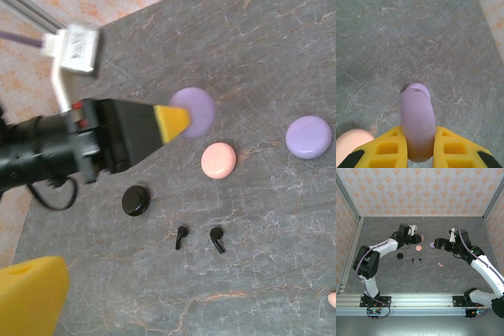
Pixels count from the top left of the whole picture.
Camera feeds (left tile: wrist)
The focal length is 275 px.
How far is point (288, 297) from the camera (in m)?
0.286
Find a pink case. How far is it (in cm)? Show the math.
Position in the image: (218, 160)
Opposite edges: (218, 142), (218, 178)
Size in pixels = 178 − 142 = 36 px
Real size ≈ 4.9 cm
Depth = focal length × real size / size in pixels = 275 × 4.9 / 36 = 37.4 cm
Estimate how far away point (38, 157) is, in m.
0.223
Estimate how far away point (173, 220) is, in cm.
39.6
